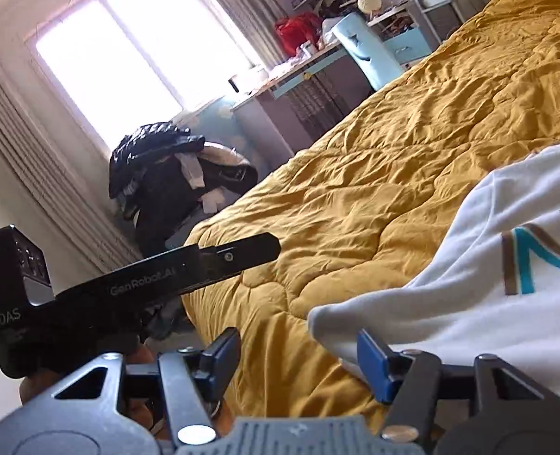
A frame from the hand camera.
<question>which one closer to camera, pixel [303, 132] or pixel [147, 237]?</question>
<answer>pixel [147, 237]</answer>
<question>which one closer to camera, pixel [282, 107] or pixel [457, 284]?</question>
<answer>pixel [457, 284]</answer>
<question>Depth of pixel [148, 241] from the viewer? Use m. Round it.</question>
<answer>2.0 m</answer>
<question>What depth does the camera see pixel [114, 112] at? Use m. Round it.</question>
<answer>2.2 m</answer>
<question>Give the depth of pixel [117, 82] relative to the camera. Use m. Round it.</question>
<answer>2.2 m</answer>
